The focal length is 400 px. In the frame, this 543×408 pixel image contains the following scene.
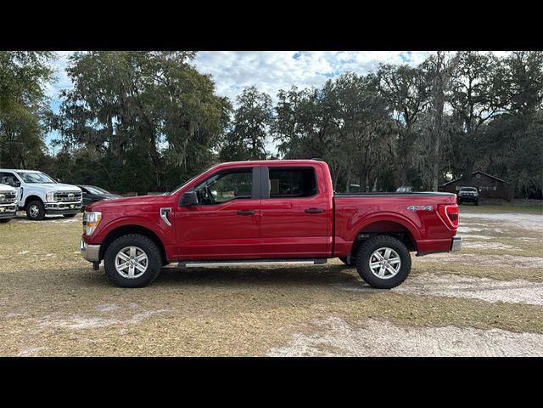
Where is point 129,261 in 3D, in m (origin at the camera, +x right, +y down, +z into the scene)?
(-2.11, 0.85, 5.90)

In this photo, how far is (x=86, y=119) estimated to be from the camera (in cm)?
3628

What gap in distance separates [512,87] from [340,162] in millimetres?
17509

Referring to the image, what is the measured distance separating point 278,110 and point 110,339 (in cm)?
4052

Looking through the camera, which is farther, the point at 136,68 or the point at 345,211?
the point at 136,68

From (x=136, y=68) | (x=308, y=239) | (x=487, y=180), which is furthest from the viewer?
(x=487, y=180)

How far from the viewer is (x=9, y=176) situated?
16125mm

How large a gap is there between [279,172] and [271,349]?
311 cm

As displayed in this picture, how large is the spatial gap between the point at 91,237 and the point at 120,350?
275 cm

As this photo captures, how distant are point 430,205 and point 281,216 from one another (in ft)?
7.46

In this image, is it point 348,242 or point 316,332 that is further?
point 348,242

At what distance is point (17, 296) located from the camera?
554cm

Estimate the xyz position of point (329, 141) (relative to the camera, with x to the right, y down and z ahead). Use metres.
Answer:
(5.91, -6.34, 40.44)

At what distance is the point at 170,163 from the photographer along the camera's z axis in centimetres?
3578

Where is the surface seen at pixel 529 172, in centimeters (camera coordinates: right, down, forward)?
(2136, -256, 3288)

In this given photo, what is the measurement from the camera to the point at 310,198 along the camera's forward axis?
6012mm

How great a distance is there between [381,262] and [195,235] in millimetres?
2805

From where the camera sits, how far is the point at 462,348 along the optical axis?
3.78 meters

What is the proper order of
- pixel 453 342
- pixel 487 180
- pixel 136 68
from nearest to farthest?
pixel 453 342
pixel 136 68
pixel 487 180

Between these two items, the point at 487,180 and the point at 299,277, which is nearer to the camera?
the point at 299,277

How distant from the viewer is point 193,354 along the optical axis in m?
3.58

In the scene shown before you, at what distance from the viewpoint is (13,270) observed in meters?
7.18

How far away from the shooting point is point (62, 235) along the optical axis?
11812 mm
